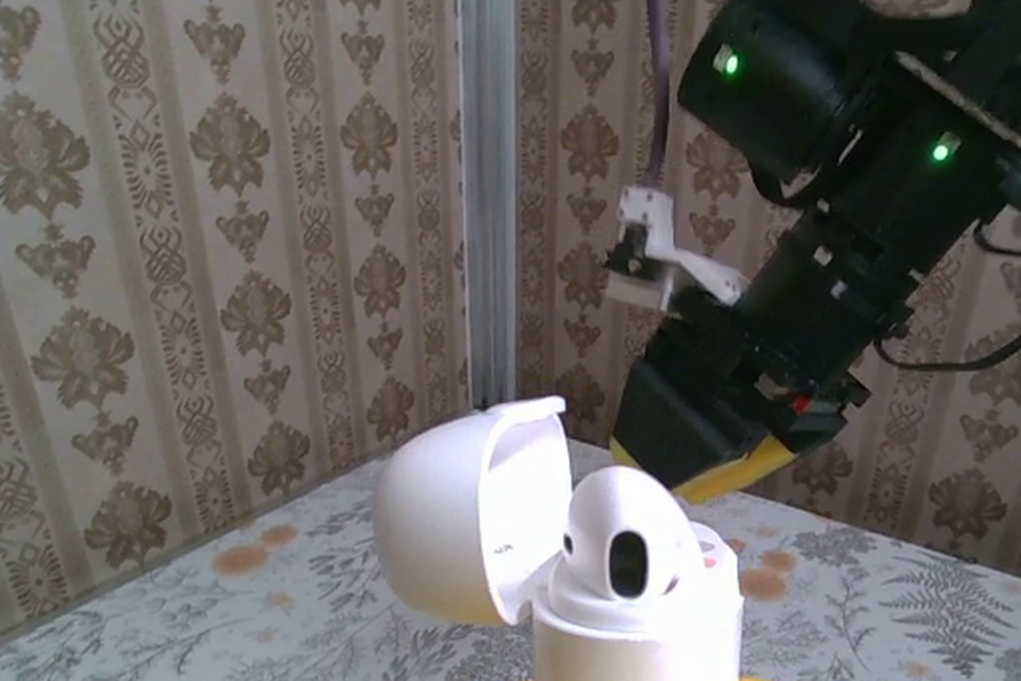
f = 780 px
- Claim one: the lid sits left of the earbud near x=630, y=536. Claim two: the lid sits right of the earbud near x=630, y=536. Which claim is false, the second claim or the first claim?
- the second claim
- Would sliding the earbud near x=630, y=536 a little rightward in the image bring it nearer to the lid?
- no
